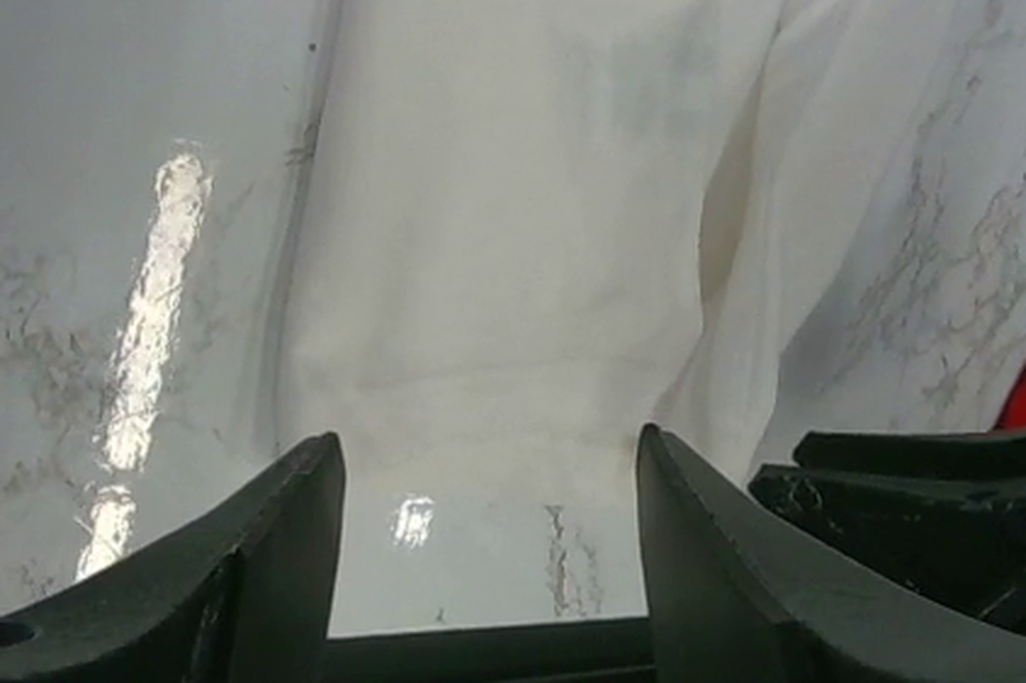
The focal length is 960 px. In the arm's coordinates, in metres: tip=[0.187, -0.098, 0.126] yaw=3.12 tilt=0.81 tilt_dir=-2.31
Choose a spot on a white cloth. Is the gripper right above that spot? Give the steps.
White cloth: at (570, 164)
Going straight down, the gripper lands at: (217, 296)
Gap right in the picture ≈ 0.114 m
Gap up in the picture ≈ 0.025 m
Picture right, in the arm's axes = (cos(yaw), sin(yaw)) = (cos(3.12), sin(3.12)) = (-1.000, 0.022)
Picture up, in the arm's axes = (-sin(yaw), cos(yaw)) = (-0.022, -1.000)
Move = gap right × picture right + gap up × picture up = 0.114 × (-1.000, 0.022) + 0.025 × (-0.022, -1.000) = (-0.115, -0.022) m
New position = tip + move = (0.187, -0.098) + (-0.115, -0.022) = (0.072, -0.120) m
Distance to move = √((-0.115)² + (-0.022)²) = 0.117 m
Lined up (within 0.02 m)? 0.117 ≥ 0.02, so no
